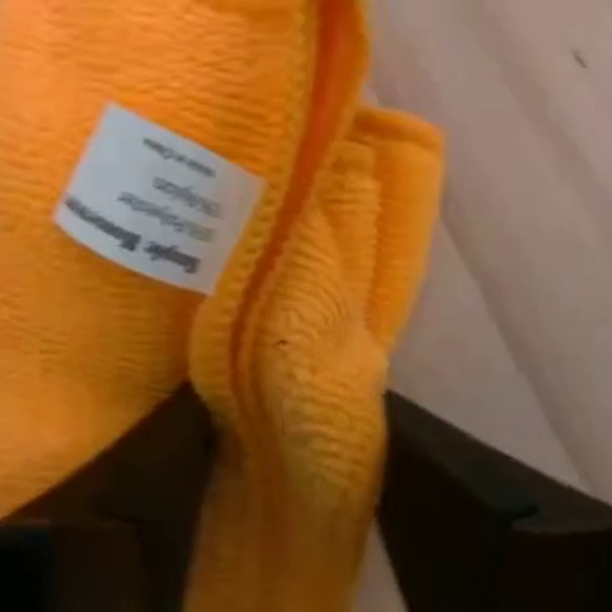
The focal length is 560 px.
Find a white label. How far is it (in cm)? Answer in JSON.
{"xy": [157, 196], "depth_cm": 8.7}
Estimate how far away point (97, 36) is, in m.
0.090
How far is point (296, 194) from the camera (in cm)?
9.1
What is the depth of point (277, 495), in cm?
8.9
